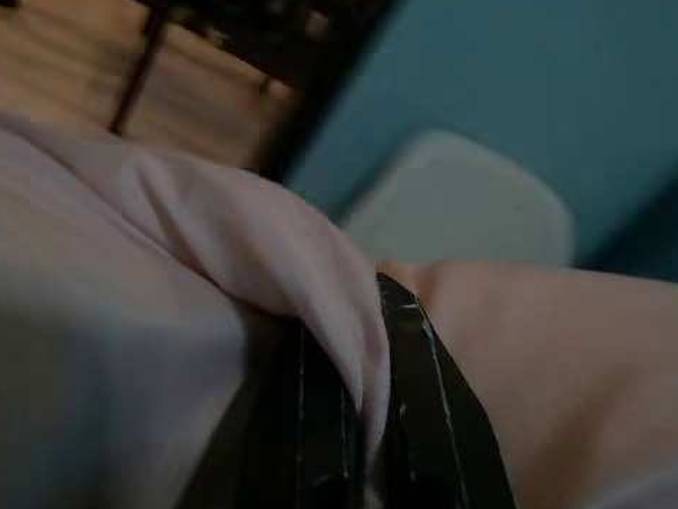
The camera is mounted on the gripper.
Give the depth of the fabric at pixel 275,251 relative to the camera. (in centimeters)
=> Estimated at 8.5 centimeters.
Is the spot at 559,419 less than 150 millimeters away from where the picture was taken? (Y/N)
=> Y
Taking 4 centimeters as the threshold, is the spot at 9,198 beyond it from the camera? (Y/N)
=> Y
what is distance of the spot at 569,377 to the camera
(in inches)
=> The spot at 569,377 sits about 3.7 inches away.
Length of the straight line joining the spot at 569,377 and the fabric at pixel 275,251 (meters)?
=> I'd say 0.051 meters.
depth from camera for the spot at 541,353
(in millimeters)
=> Maybe 100 millimeters.
